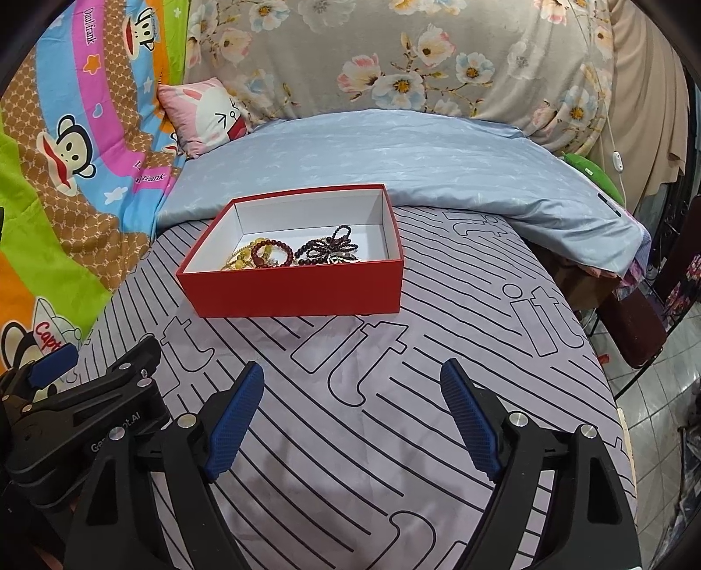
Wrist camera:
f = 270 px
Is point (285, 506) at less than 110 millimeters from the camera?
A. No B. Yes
A
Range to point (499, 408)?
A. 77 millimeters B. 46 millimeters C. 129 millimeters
A
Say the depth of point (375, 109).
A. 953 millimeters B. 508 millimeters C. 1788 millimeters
A
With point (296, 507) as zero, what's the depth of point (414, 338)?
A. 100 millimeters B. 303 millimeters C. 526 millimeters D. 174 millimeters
A
